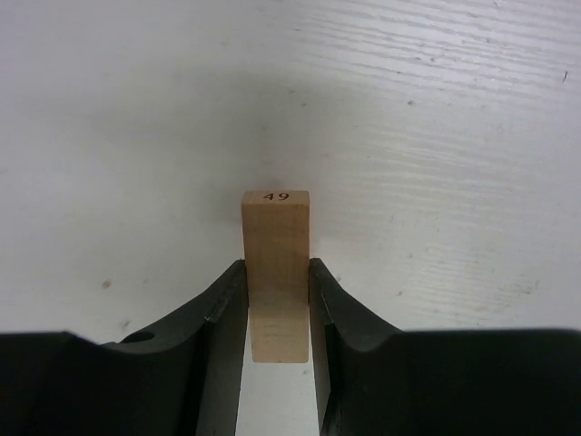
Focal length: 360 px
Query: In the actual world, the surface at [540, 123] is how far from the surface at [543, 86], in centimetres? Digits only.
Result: 1.5
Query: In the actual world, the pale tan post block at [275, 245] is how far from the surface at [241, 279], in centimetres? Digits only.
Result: 1.9
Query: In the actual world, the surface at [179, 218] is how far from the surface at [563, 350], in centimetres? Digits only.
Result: 18.0
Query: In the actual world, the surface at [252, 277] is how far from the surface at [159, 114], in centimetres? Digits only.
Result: 9.5
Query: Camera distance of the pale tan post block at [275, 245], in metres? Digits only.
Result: 0.135
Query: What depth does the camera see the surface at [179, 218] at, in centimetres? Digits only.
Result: 19.1
